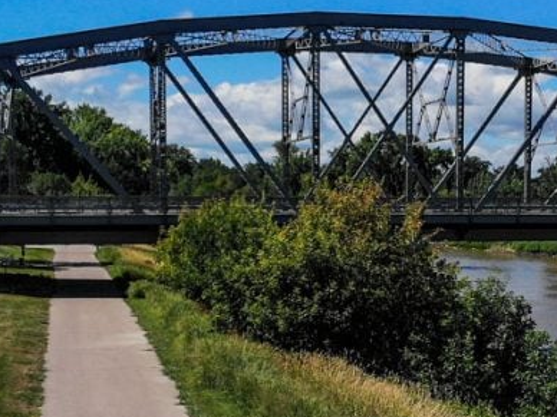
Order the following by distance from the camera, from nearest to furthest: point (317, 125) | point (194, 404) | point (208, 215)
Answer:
1. point (194, 404)
2. point (208, 215)
3. point (317, 125)

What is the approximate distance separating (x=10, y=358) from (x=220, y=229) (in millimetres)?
12653

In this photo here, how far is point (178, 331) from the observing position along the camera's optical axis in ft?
121

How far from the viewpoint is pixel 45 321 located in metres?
43.7

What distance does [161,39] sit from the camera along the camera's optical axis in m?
57.8

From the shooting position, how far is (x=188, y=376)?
29830 mm

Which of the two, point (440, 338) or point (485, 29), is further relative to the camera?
point (485, 29)

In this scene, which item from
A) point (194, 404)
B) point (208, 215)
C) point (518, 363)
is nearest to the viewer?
point (194, 404)

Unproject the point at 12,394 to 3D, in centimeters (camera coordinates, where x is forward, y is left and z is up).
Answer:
(2735, 583, -416)

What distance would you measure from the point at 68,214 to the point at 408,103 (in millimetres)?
16678

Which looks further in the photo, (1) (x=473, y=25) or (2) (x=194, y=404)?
(1) (x=473, y=25)

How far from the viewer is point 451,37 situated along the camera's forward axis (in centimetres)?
5805

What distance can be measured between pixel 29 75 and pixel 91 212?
765cm

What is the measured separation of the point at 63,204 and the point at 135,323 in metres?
16.8

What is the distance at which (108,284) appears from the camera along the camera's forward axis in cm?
6147

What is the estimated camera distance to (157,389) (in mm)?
28508

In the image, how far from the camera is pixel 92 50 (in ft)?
193

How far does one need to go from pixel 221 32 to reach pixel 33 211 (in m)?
12.0

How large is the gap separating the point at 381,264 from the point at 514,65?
2982 cm

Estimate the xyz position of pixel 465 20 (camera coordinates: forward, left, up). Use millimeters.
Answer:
(56880, -8915, 8980)

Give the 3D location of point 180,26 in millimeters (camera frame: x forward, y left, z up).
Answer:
(57082, 4423, 8380)

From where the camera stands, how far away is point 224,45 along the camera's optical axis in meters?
58.3
